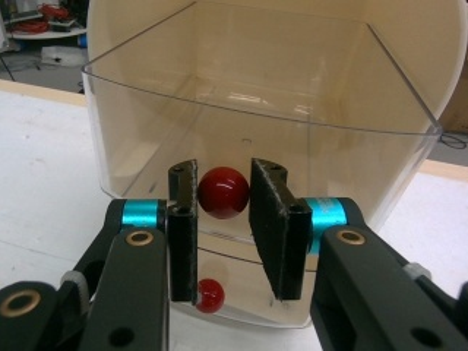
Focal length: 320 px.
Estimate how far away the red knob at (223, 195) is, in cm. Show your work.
Physical size ~ 1.9 cm
Edge pixels: (223, 167), (223, 218)
Apparent size = 218 - 167 = 51 px
Distance from the camera = focal length * physical size / apparent size = 320 * 1.9 / 51 = 11.9 cm
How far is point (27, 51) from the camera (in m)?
2.39
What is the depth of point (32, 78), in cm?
203.0
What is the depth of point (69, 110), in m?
0.43
